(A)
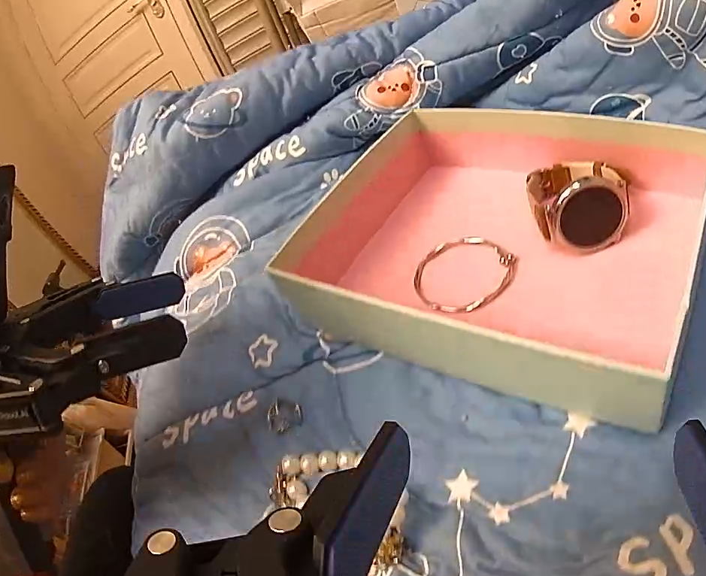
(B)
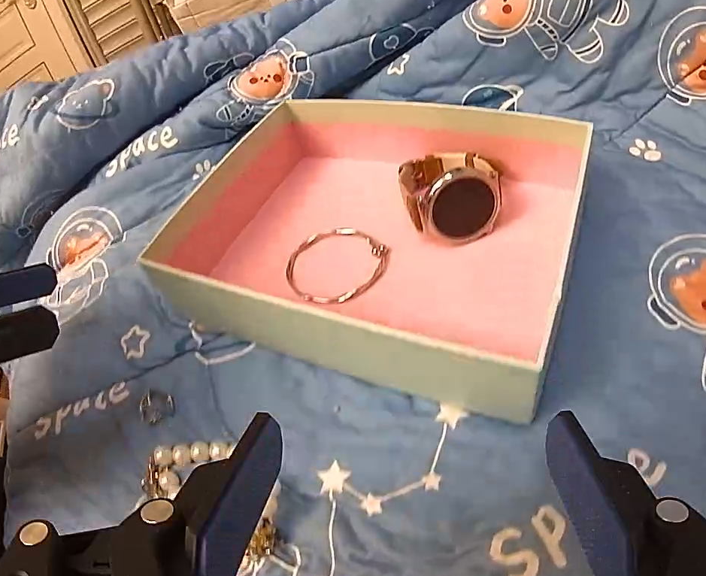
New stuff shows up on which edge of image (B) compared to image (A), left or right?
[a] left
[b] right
[b]
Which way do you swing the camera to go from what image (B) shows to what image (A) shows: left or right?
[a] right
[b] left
[b]
